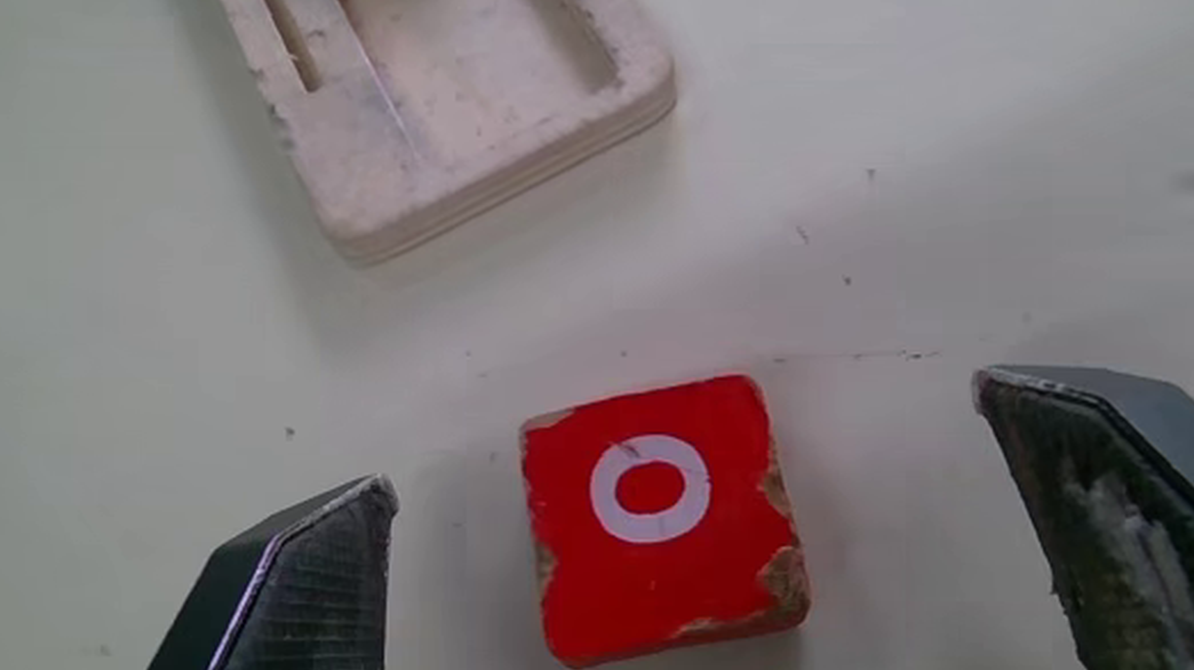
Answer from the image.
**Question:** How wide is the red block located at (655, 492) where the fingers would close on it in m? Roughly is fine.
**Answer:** Roughly 0.03 m

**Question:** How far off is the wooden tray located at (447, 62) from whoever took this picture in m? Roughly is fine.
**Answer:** Roughly 0.15 m

